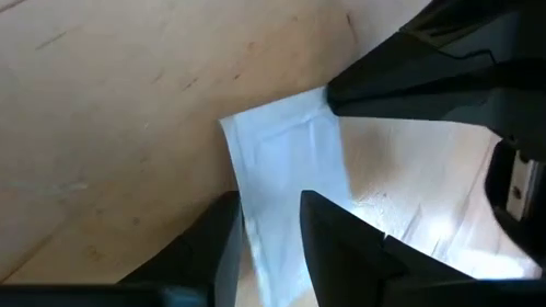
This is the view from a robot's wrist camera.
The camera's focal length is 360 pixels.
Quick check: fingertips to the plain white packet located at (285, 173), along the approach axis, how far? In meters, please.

0.009m

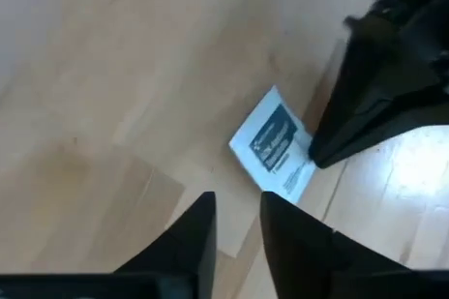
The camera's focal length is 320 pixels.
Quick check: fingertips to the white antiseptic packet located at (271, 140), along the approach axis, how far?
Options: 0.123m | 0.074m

0.074m

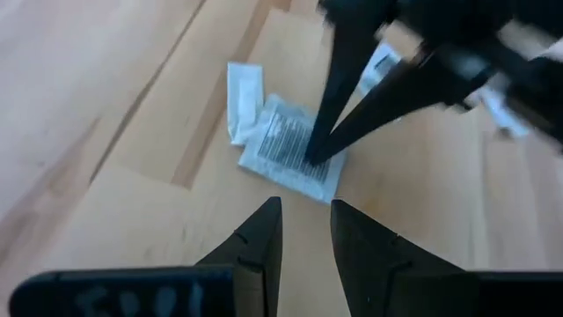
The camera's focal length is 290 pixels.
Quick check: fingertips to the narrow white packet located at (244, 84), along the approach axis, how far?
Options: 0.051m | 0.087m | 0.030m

0.087m

